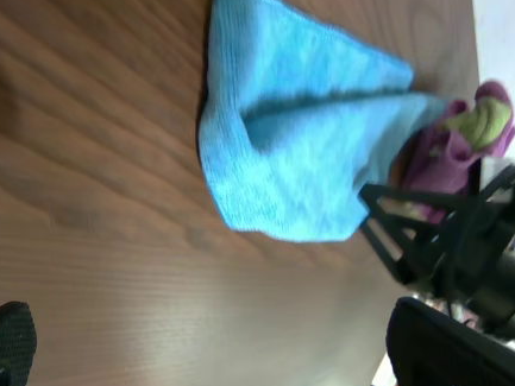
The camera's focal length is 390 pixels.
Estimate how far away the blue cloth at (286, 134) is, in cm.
25.7
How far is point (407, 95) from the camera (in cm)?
36.8
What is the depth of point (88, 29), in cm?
14.1
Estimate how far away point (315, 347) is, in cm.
47.4
